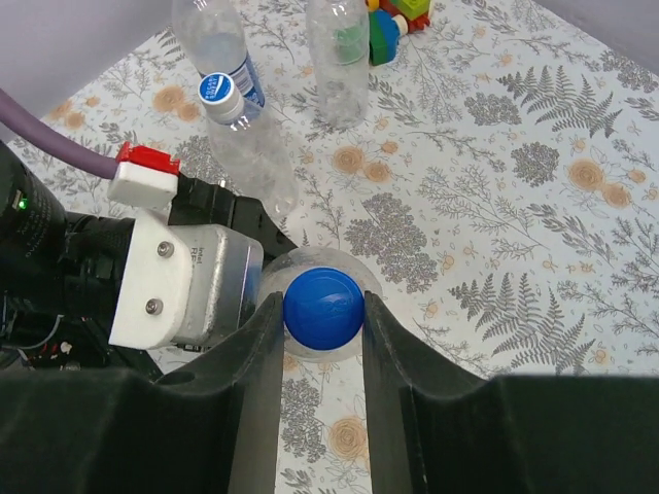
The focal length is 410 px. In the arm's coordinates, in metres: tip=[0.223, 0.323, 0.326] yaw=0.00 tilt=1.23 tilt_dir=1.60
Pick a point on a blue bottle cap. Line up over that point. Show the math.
Blue bottle cap: pixel (323, 298)
Going straight down, the gripper lands at: (326, 303)
Offset right in the picture ≈ 0.000 m
Offset up in the picture ≈ -0.001 m
Picture right, in the arm's axes = (cos(yaw), sin(yaw)) = (cos(0.00), sin(0.00)) = (1.000, 0.000)
Picture up, in the arm's axes = (-sin(yaw), cos(yaw)) = (0.000, 1.000)
Move = offset right × picture right + offset up × picture up = 0.000 × (1.000, 0.000) + (-0.001) × (0.000, 1.000) = (0.000, -0.001) m
New position = tip + move = (0.223, 0.323) + (0.000, -0.001) = (0.223, 0.322) m
Length of the move = √(0.000² + (-0.001)²) = 0.001 m
Lined up before moving (within 0.02 m)? 0.001 < 0.02, so yes
